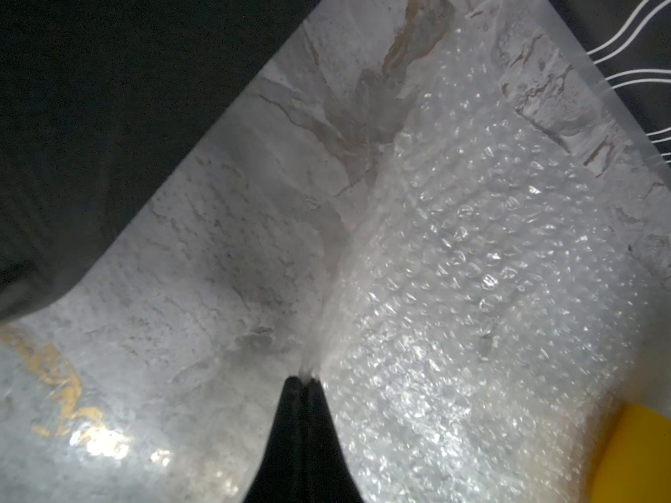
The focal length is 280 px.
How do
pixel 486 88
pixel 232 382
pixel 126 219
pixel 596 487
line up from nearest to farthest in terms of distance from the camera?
pixel 126 219
pixel 232 382
pixel 486 88
pixel 596 487

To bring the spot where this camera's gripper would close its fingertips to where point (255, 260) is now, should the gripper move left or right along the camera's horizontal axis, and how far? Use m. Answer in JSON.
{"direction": "left", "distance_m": 0.022}

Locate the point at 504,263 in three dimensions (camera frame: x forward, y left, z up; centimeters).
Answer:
(14.9, -8.3, -0.5)

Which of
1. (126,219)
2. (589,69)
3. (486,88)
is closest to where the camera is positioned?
(126,219)

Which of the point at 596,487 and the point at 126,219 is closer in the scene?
the point at 126,219

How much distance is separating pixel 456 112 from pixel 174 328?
0.147 m

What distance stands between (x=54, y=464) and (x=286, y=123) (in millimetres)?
142

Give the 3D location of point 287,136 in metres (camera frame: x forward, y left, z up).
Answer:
(0.105, 0.019, 0.041)

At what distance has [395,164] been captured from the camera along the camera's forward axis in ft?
0.407

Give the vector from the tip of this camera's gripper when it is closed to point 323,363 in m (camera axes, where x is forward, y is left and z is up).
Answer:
(0.028, -0.004, 0.001)

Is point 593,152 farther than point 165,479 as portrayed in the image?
Yes

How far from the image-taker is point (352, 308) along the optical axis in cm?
12.6

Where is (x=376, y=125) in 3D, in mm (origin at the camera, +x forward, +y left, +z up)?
(118, -16, 49)

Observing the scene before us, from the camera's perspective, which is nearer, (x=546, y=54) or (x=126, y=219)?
(x=126, y=219)

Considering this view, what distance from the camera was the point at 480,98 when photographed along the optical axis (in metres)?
0.136

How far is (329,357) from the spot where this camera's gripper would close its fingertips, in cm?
3.0

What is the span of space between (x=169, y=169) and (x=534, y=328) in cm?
18.9

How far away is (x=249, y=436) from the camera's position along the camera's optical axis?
0.118m

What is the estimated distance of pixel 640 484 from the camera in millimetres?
184

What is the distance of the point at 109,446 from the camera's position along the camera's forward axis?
0.322 feet

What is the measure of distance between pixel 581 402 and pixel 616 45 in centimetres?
18.4

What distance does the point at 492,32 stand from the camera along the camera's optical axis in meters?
0.134

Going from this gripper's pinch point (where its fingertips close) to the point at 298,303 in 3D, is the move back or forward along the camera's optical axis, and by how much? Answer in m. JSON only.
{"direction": "forward", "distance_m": 0.021}

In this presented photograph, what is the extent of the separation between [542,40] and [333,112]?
4.65 inches

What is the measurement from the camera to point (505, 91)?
14.1 cm

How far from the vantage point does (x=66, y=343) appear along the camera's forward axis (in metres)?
0.088

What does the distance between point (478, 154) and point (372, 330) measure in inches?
3.60
